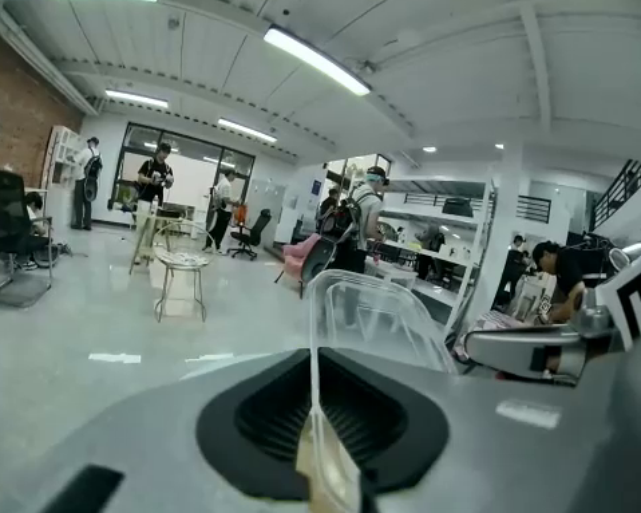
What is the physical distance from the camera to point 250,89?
243.0 cm

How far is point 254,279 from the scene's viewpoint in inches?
110.20

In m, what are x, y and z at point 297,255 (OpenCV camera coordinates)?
(-0.334, -0.020, 2.962)

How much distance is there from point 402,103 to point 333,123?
133.4 cm

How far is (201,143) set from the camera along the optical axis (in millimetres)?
3980

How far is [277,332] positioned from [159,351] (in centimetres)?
93.7

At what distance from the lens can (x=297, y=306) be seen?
235.2 cm

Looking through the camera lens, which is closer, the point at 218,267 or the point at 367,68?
the point at 367,68

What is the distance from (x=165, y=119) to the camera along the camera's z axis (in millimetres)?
3308

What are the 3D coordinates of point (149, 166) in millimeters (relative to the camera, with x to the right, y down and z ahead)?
(-2240, -1186, 2014)

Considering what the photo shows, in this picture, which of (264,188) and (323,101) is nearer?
(323,101)

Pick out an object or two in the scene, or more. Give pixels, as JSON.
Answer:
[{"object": "container", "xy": [390, 316]}]

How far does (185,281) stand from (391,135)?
3.774 m

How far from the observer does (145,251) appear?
1808 mm

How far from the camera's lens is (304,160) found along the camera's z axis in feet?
16.888

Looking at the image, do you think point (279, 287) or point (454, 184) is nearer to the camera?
point (454, 184)

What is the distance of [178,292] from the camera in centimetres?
178.1

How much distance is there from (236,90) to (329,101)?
149.4 centimetres
